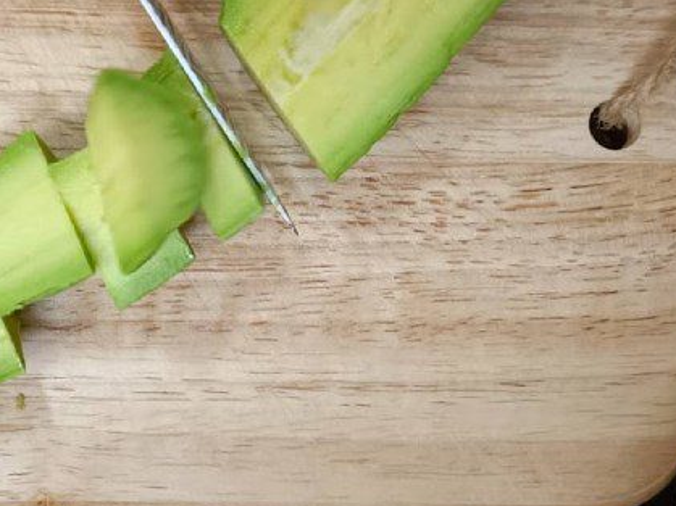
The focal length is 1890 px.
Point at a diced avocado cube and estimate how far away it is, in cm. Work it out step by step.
Location: (142, 161)
Edges: (133, 74), (150, 257)
Apparent size = sqrt((150 - 133)**2 + (257 - 74)**2) = 184 px
Actual size ~ 4.0 cm
Distance = focal length * actual size / apparent size = 1890 * 4.0 / 184 = 41.1 cm
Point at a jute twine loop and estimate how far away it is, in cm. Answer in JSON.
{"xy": [667, 70], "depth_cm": 43.6}
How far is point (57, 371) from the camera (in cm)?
43.4
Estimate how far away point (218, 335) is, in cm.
43.5
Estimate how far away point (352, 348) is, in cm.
43.4
